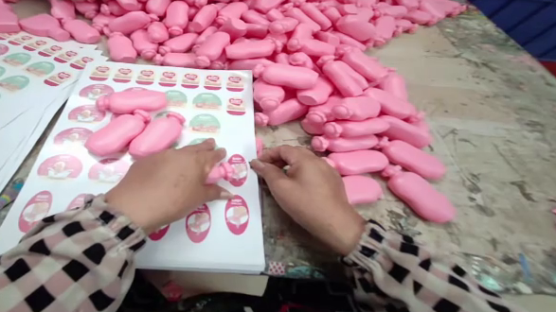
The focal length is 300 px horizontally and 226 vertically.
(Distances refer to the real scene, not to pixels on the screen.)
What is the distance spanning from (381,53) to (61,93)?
0.58 m

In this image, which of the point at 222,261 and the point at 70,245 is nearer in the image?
the point at 70,245

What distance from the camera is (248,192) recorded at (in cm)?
35.1

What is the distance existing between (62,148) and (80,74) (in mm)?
160

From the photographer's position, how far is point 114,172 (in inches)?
12.33

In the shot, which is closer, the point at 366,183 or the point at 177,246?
the point at 177,246

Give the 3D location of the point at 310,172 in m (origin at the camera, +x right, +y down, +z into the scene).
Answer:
(0.028, 0.019, 0.313)

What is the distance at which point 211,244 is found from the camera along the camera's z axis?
0.31 m

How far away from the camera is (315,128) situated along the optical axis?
0.44 meters

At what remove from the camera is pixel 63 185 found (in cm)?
28.9

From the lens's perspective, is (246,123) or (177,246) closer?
(177,246)

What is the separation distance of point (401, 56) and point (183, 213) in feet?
1.90

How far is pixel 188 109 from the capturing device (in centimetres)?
38.1

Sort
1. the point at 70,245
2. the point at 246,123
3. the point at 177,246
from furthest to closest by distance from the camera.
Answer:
the point at 246,123 > the point at 177,246 > the point at 70,245

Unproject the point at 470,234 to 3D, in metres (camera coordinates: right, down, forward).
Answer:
(0.210, 0.110, 0.438)

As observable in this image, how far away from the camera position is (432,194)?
1.382 ft

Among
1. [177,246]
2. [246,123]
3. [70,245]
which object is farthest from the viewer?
[246,123]

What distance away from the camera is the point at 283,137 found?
1.418ft

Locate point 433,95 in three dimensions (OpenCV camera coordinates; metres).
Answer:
(0.261, -0.144, 0.570)

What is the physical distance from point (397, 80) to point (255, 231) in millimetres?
378

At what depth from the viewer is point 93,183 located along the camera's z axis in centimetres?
30.2

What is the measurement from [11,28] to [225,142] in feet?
1.49

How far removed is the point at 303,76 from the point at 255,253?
0.917ft
